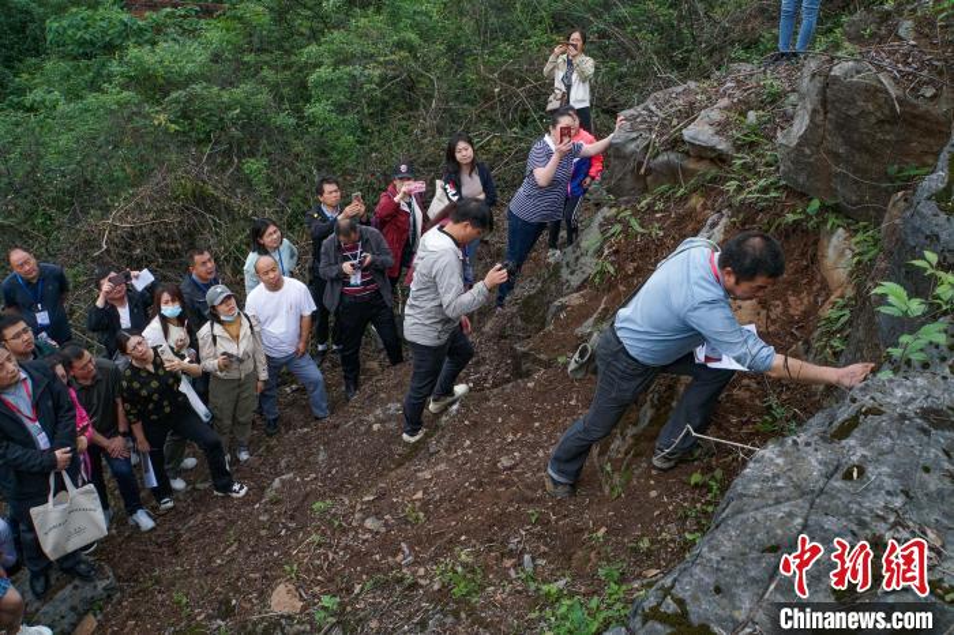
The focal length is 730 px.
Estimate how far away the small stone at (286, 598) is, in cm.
479.7
